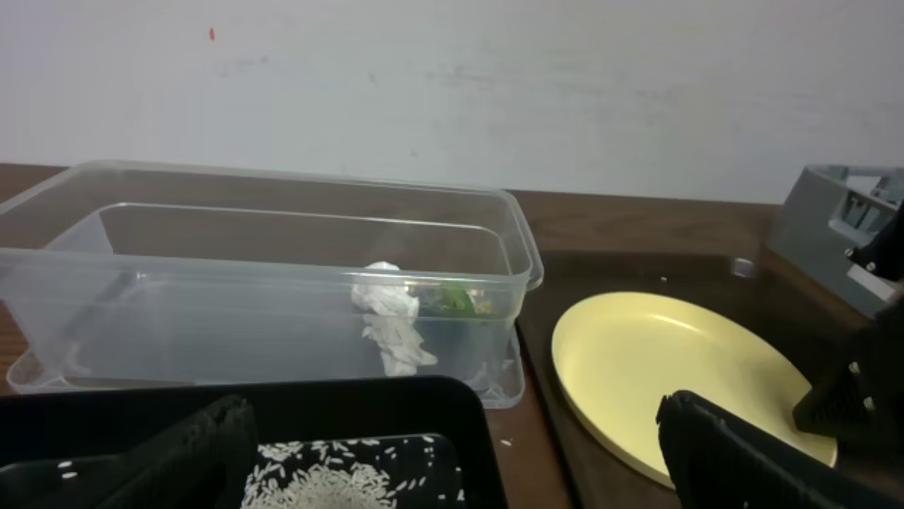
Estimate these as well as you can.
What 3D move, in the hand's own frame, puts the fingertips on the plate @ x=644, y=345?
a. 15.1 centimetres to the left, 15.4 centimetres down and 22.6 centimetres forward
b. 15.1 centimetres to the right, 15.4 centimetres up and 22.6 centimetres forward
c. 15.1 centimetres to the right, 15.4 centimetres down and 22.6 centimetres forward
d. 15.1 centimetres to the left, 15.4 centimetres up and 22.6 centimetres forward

c

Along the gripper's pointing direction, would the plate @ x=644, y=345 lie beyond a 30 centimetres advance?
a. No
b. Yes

a

